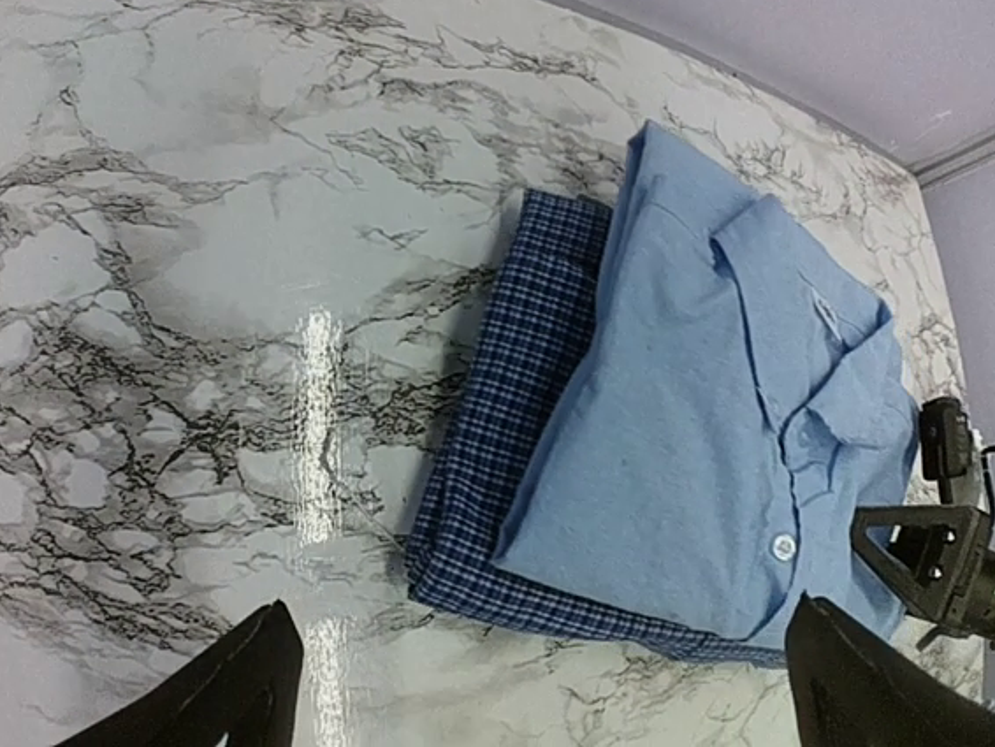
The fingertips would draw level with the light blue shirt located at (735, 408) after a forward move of 16.0 cm.
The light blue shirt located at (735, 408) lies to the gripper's right.
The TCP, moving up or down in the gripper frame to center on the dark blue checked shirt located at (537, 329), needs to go 2.5 cm down.
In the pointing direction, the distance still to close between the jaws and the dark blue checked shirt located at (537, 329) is 19.0 cm.
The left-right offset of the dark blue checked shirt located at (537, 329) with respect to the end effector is 0.2 cm left.
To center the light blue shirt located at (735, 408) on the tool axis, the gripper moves 8.8 cm right and 5.1 cm down.
